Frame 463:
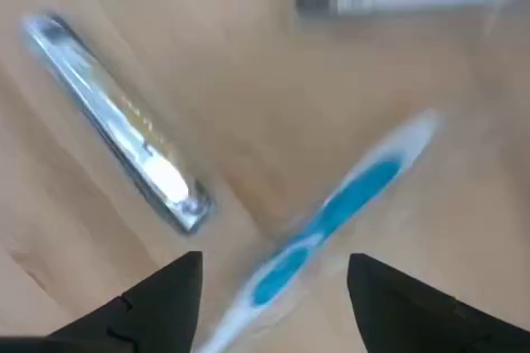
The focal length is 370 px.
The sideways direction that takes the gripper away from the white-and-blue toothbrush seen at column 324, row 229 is left.
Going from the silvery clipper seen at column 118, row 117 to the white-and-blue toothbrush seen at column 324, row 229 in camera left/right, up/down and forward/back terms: 6.9 cm right, 3.7 cm down and 1.4 cm forward.
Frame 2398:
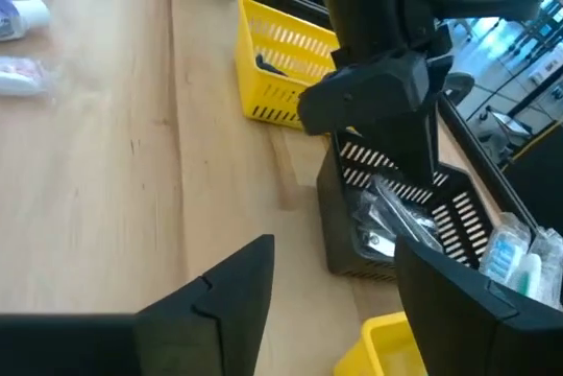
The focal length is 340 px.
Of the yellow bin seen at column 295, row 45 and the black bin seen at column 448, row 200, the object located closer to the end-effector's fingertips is the black bin.
